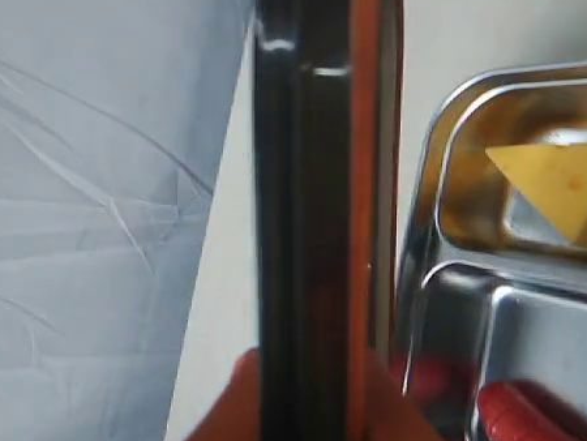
Point (466, 213) — depth? [centimetres] Digits only. -> 33.3
I need to know: is point (235, 209) over 130 centimeters from the camera? Yes or no? -> No
Is point (243, 240) further away from the camera than point (583, 103)? Yes or no? -> Yes
